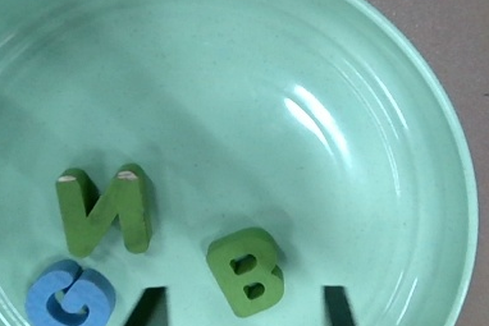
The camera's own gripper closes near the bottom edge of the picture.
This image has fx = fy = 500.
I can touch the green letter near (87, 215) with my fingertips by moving 6 cm left, 3 cm up and 2 cm forward.
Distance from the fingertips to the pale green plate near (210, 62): 8 cm.
